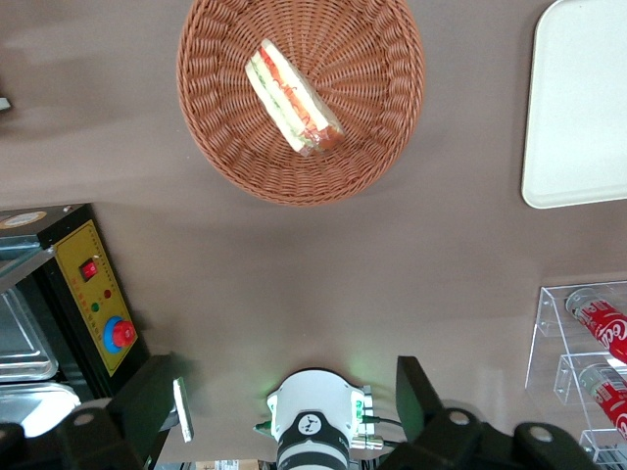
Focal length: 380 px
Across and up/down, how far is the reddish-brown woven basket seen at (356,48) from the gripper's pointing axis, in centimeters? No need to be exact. right by 6 cm, up by 23 cm
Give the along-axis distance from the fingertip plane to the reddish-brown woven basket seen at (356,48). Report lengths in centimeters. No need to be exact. around 34 cm
